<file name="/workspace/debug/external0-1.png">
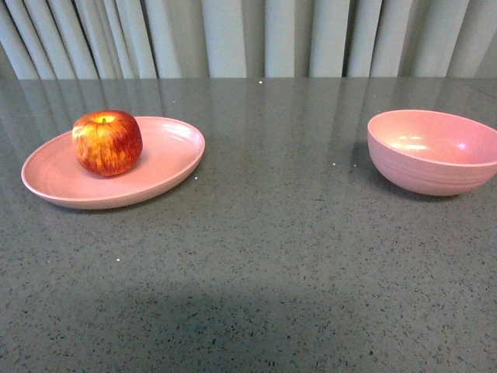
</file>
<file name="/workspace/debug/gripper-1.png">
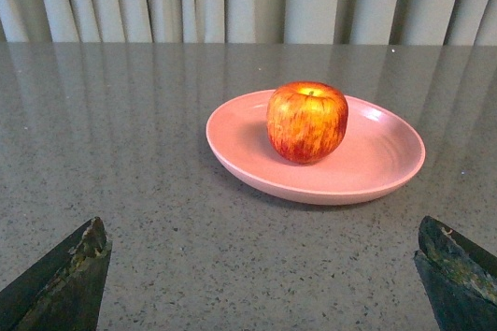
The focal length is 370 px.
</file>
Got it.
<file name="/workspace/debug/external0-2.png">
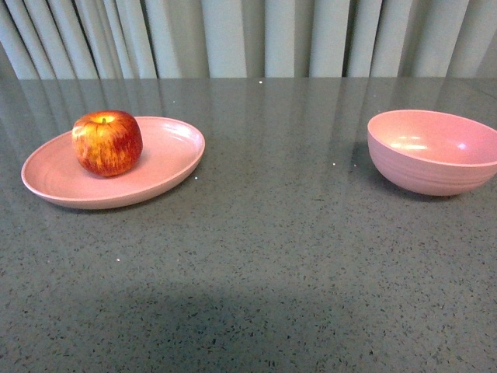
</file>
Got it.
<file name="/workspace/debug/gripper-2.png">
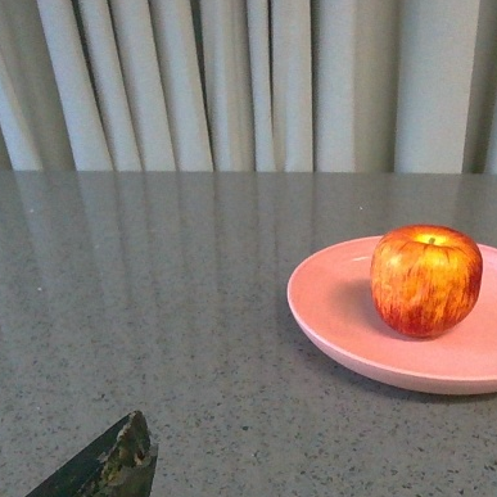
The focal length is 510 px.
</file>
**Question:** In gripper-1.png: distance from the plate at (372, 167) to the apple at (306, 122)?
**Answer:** Best guess: 8.1 centimeters.

